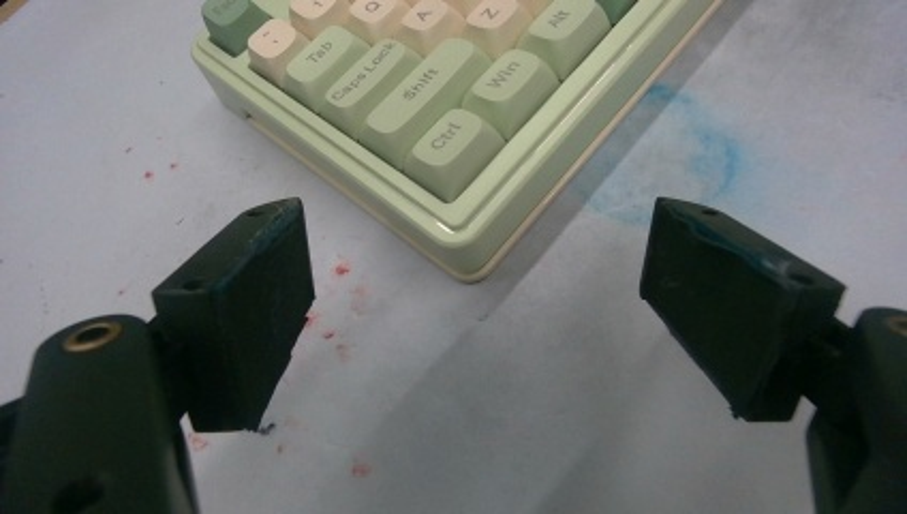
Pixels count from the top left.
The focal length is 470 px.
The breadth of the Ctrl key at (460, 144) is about 2 centimeters.
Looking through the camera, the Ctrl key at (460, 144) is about 12 centimeters away.
